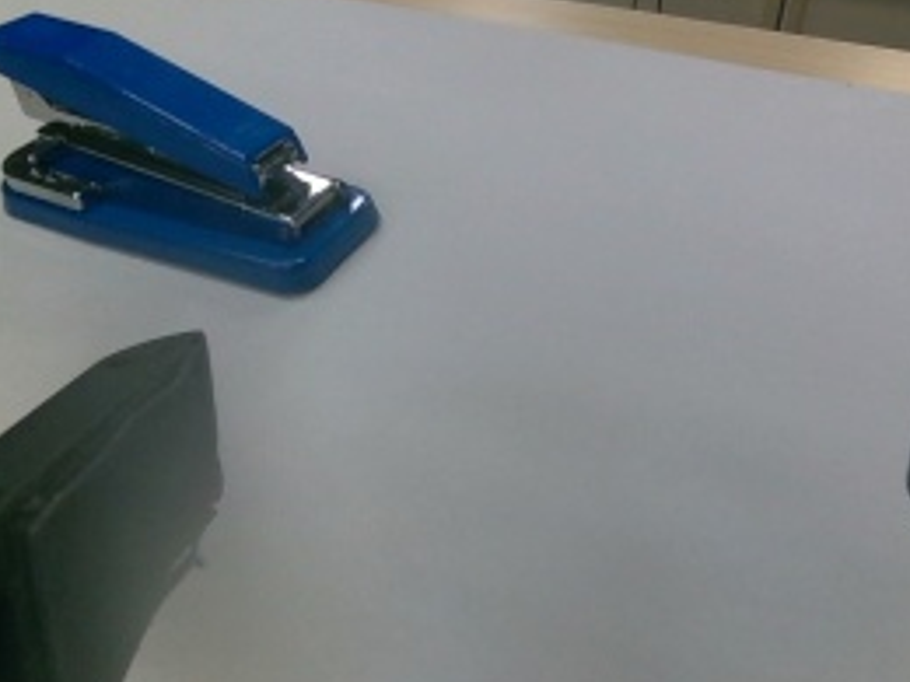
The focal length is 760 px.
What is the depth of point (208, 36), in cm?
38.4
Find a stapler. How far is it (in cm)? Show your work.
Location: (159, 169)
Opposite edges: (142, 255), (195, 73)
Span in pixels = sqrt((195 - 142)^2 + (255 - 73)^2) = 190 px
True span ≈ 5.9 cm
Distance = focal length * true span / span in pixels = 760 * 5.9 / 190 = 23.6 cm
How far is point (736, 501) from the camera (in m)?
0.17
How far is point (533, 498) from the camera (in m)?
0.17
